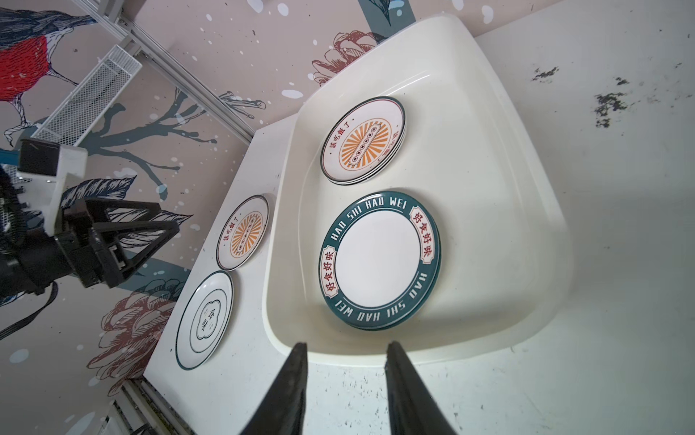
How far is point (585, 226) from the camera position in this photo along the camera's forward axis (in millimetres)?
240

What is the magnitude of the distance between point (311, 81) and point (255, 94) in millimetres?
195

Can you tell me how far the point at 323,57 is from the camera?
0.575 m

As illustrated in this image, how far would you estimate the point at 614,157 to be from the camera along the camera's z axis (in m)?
0.252

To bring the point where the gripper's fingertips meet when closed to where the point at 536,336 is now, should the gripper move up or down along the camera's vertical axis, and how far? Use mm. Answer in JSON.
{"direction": "down", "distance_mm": 55}

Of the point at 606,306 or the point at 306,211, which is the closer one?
the point at 606,306

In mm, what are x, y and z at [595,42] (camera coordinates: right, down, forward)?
(322, -207, 315)

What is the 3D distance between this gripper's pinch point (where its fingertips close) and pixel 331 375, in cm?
26.9

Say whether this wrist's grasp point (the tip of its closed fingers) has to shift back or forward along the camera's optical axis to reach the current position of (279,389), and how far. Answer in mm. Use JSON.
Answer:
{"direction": "back", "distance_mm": 24}

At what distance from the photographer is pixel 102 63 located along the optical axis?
1.851ft

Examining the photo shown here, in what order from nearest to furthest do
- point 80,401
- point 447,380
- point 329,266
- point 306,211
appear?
point 447,380 < point 329,266 < point 306,211 < point 80,401

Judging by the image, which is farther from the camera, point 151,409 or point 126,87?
point 126,87

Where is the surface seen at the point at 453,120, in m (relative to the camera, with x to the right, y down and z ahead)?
(0.166, -0.136, 0.379)

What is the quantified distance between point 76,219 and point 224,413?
0.333 m

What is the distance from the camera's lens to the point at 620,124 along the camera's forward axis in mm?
261

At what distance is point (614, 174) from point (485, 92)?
150 millimetres

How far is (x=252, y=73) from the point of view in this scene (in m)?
0.665

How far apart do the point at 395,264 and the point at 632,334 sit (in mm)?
209

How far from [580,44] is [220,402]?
2.387 feet

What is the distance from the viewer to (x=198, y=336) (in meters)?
0.506

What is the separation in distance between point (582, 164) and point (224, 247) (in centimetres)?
65.8

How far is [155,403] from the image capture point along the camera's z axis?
519 mm

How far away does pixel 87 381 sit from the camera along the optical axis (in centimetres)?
55.5

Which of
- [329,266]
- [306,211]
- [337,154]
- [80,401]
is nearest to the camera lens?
[329,266]

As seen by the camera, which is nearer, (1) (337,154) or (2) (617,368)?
(2) (617,368)

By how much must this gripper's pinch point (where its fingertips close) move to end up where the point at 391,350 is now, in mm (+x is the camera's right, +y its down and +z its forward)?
(17, -5, -7)

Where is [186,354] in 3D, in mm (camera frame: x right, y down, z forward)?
(-324, 268, 496)
